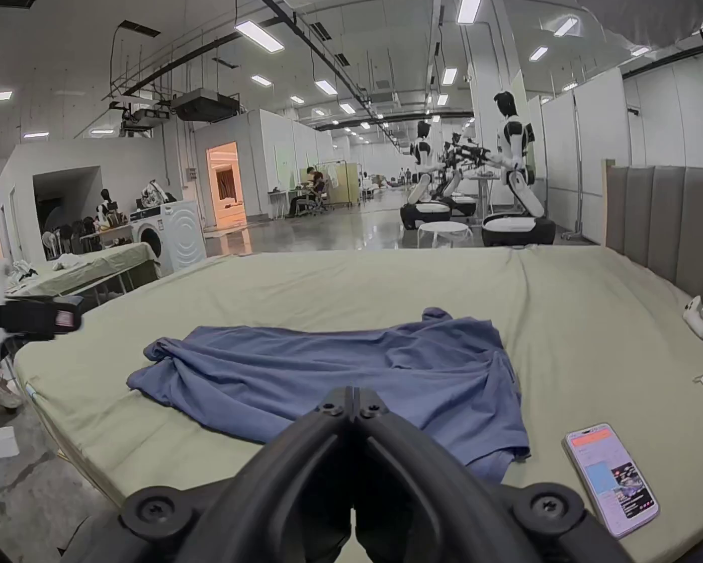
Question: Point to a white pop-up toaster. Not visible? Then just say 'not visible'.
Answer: not visible

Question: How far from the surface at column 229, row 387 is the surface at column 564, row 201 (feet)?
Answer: 13.5

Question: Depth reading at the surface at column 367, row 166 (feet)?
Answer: 25.7

